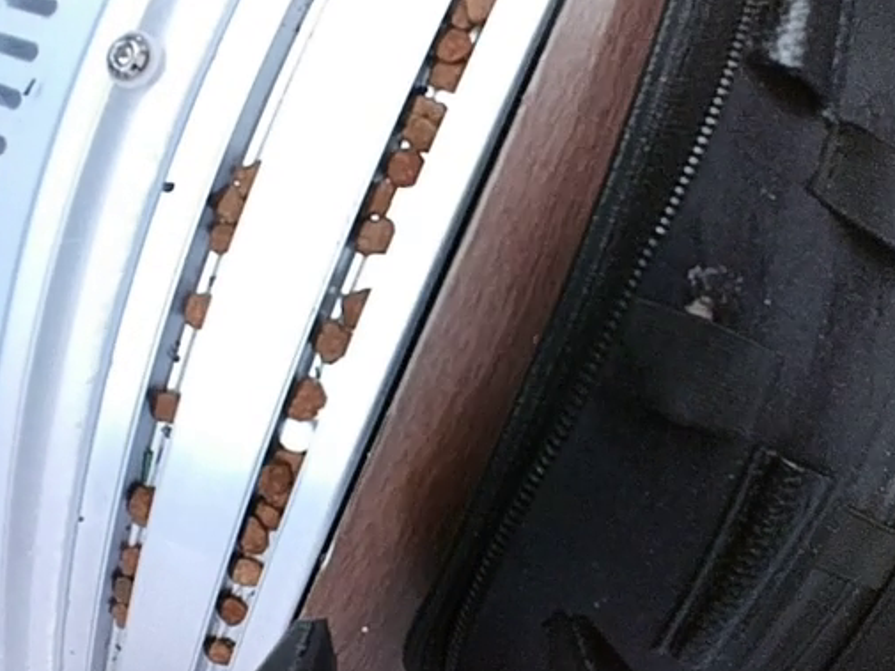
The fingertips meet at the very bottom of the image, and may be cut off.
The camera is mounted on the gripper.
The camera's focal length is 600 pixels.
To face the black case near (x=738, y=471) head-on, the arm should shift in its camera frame up.
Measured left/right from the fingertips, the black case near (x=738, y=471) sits 6.2 cm to the right.
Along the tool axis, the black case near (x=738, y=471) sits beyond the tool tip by 2.7 cm.
